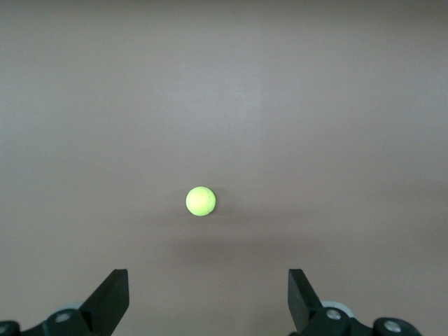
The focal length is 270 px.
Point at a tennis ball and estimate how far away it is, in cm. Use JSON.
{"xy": [201, 199], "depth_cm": 59.3}
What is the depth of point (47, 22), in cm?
62.6
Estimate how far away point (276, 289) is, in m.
0.67
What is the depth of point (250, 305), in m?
0.67
